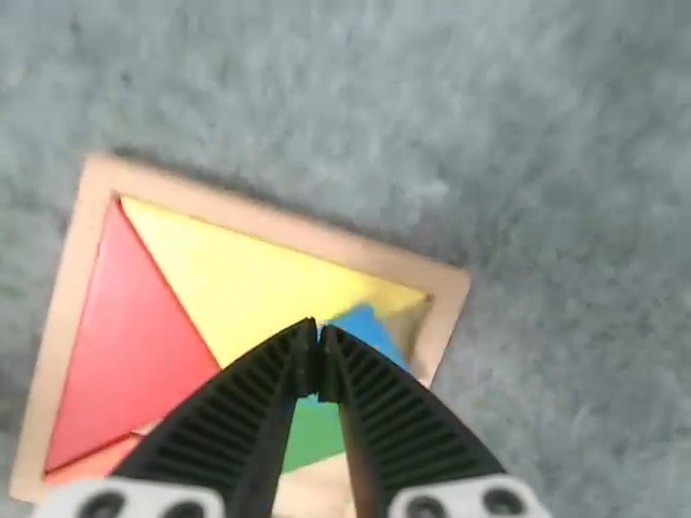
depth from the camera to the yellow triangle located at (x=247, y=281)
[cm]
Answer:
Maybe 15.5 cm.
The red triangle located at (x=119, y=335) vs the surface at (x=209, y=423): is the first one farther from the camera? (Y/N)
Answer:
Y
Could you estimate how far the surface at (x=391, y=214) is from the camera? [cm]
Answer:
About 16.2 cm.
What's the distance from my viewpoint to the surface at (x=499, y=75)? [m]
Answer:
The surface at (x=499, y=75) sits about 0.153 m away.
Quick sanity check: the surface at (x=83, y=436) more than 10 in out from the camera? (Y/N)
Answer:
N
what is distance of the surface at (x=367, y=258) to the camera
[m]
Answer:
Roughly 0.155 m from the viewpoint.
